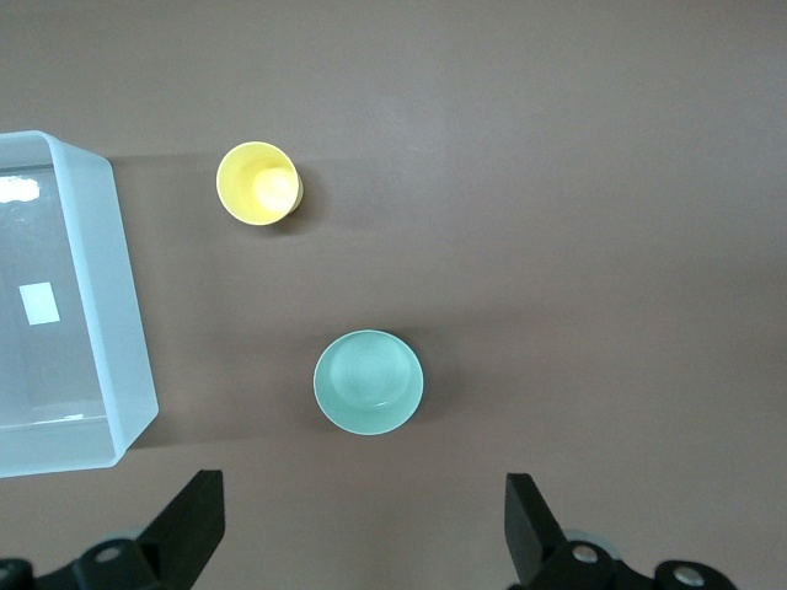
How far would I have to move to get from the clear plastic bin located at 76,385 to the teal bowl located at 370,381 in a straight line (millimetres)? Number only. 349
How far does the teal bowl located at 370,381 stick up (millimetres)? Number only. 33
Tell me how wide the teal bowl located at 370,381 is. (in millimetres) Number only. 122
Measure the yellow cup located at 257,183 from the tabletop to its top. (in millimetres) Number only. 62
